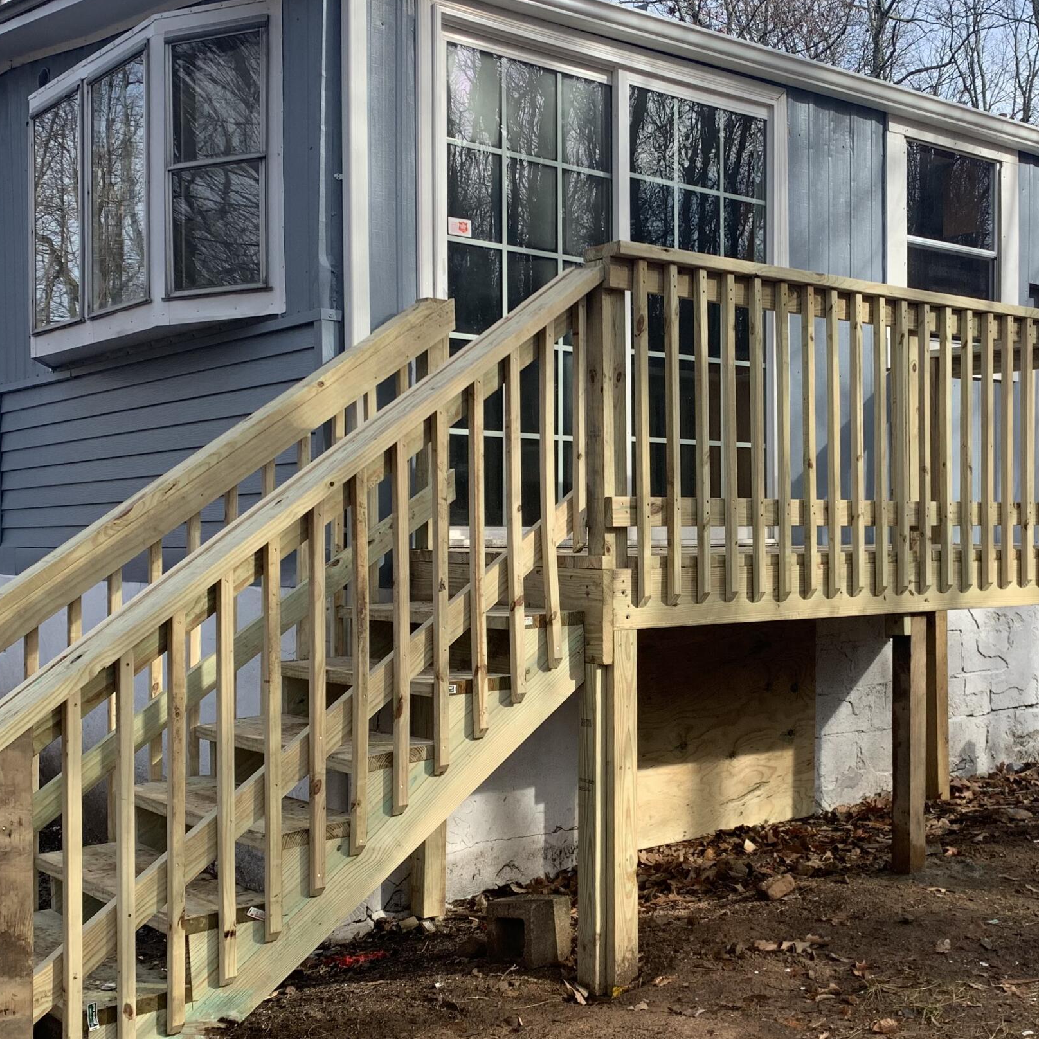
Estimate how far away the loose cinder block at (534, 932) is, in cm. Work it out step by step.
Opposite edges: (487, 932), (572, 932)
Real size ≈ 29.4 cm
Size in the image = 572 - 487 = 85 px
Focal length ≈ 1350 px
Depth = focal length · real size / size in the image = 1350 · 29.4 / 85 = 466.9 cm
